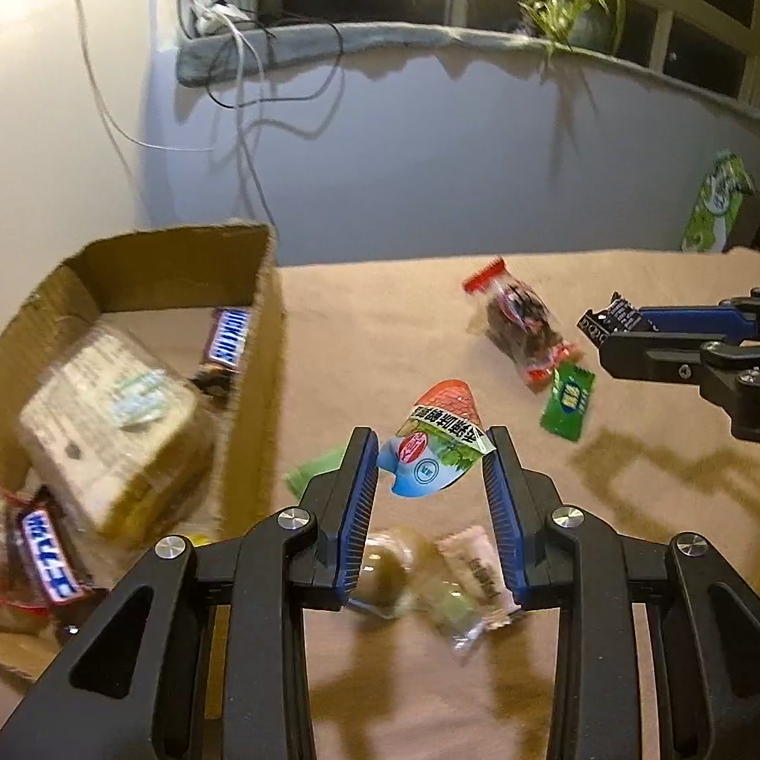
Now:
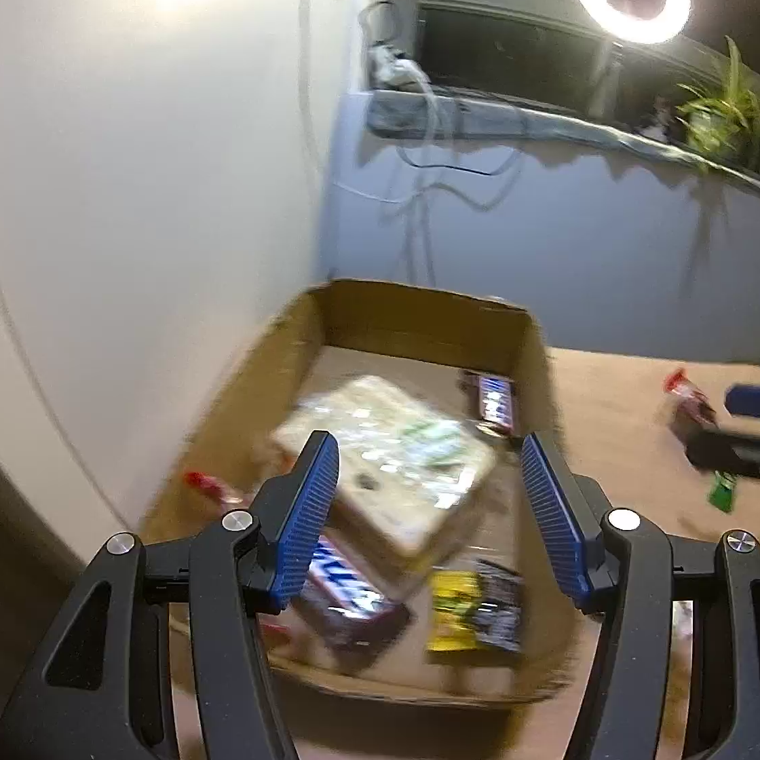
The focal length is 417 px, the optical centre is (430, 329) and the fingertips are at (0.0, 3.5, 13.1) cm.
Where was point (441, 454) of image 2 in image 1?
[139, 411]
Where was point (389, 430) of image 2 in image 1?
[95, 392]
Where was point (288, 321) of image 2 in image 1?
[37, 299]
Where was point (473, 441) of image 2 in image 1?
[178, 390]
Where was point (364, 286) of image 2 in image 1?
[113, 242]
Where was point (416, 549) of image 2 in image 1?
[105, 520]
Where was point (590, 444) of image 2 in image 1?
[368, 370]
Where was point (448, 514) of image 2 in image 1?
[137, 477]
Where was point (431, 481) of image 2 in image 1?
[125, 442]
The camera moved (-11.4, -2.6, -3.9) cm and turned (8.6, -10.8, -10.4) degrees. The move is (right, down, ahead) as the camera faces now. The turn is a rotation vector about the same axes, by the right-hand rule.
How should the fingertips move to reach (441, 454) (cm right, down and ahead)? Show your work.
Match in image 1: (139, 411)
Lens distortion: too large to triangulate
Depth by eye ≈ 21.0 cm
Right of the camera ≈ 0.6 cm
Down from the camera ≈ 6.5 cm
Offset = (right, down, depth) − fingertips = (0.6, 6.5, 21.0) − (0.0, 3.5, 13.1) = (0.6, 3.0, 7.9) cm
Between the fingers? no
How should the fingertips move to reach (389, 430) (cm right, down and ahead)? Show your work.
Match in image 1: (95, 392)
Lens distortion: too large to triangulate
Depth by eye ≈ 21.6 cm
Right of the camera = (x − centre x) × depth ÷ focal length = (389 − 430) × 21.6 ÷ 417 = -2.1 cm
Down from the camera = (y − centre y) × depth ÷ focal length = (430 − 329) × 21.6 ÷ 417 = 5.2 cm
Offset = (right, down, depth) − fingertips = (-2.1, 5.2, 21.6) − (0.0, 3.5, 13.1) = (-2.1, 1.7, 8.5) cm
Between the fingers? no
